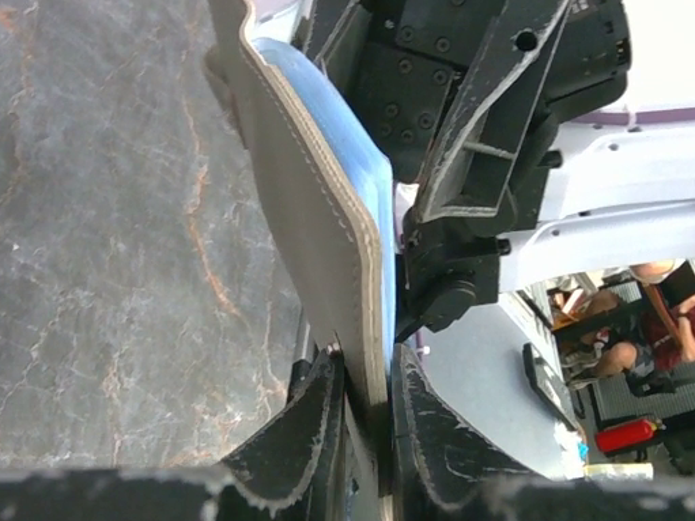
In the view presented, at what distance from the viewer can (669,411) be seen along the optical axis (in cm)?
379.4

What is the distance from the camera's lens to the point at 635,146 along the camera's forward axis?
34.9 centimetres

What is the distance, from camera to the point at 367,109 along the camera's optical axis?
247 mm

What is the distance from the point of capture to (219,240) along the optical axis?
426 mm

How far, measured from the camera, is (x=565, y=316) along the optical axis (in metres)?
3.66

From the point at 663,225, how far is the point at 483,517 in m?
0.42

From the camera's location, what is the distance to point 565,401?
0.87 m

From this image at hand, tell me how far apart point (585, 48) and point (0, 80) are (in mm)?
313

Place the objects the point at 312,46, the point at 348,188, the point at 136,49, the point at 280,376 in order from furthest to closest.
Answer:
the point at 136,49
the point at 280,376
the point at 312,46
the point at 348,188

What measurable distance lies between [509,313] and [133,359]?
666 millimetres

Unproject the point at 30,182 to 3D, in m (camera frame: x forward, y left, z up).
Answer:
(0.322, 0.168, 0.041)

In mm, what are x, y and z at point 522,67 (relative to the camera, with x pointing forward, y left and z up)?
(202, -61, 67)

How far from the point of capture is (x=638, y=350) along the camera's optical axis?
11.387 feet

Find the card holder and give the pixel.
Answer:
(316, 216)

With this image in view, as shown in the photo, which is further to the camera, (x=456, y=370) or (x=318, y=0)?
(x=456, y=370)

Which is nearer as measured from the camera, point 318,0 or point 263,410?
point 318,0

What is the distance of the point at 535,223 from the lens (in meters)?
0.38

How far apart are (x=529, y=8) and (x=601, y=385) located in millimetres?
4095
